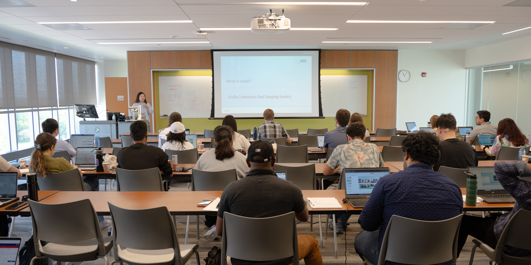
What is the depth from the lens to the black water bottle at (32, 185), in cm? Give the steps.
Edges: (31, 173), (34, 200)
Actual span across the line of sight ≈ 20.9 cm
Span in the image = sqrt((34 - 31)^2 + (200 - 173)^2) = 27 px
Focal length ≈ 310 px
Distance = focal length * actual span / span in the image = 310 * 20.9 / 27 = 240.0 cm
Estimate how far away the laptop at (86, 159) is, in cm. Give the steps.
Edges: (74, 162), (95, 162)
Actual span across the line of sight ≈ 25.6 cm
Span in the image = 95 - 74 = 21 px
Distance = focal length * actual span / span in the image = 310 * 25.6 / 21 = 377.9 cm
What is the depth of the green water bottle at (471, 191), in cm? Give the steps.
Edges: (470, 172), (471, 206)
Actual span across the line of sight ≈ 24.5 cm
Span in the image = sqrt((471 - 470)^2 + (206 - 172)^2) = 34 px
Distance = focal length * actual span / span in the image = 310 * 24.5 / 34 = 223.4 cm
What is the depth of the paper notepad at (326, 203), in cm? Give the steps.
Edges: (306, 198), (342, 207)
Actual span across the line of sight ≈ 27.2 cm
Span in the image = sqrt((342 - 306)^2 + (207 - 198)^2) = 37 px
Distance = focal length * actual span / span in the image = 310 * 27.2 / 37 = 227.9 cm
